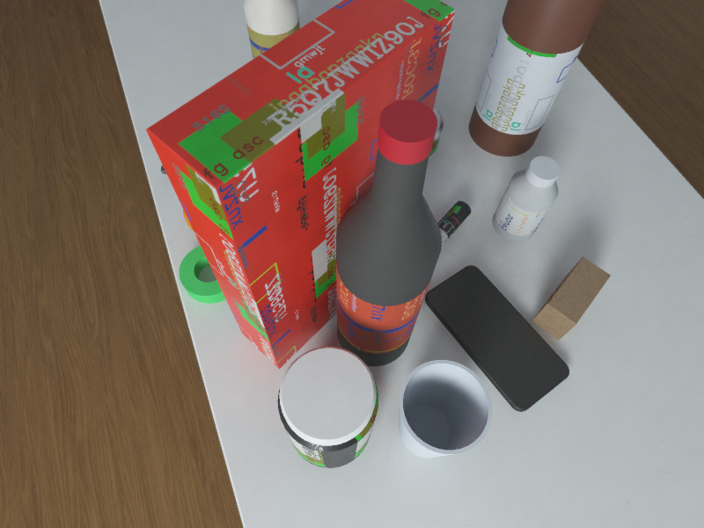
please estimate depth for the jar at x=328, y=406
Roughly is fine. 36 cm.
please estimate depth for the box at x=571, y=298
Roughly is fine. 50 cm.
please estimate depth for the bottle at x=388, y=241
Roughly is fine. 32 cm.
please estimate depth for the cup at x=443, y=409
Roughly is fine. 48 cm.
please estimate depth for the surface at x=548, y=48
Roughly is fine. 50 cm.
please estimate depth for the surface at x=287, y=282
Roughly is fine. 38 cm.
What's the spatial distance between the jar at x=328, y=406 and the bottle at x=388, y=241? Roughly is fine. 13 cm.
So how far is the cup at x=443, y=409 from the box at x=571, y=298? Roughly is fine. 17 cm.
